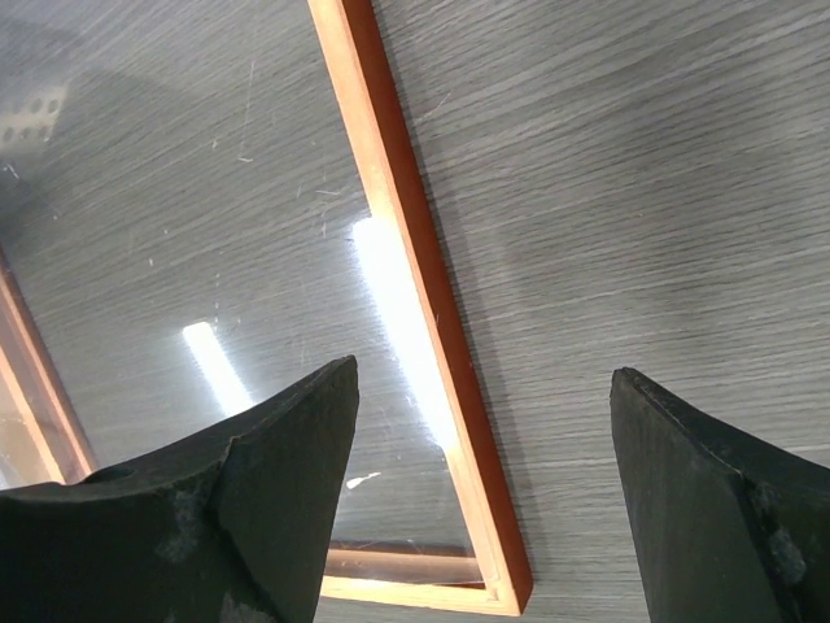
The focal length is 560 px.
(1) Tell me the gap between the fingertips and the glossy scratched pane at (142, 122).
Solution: 0.241 metres
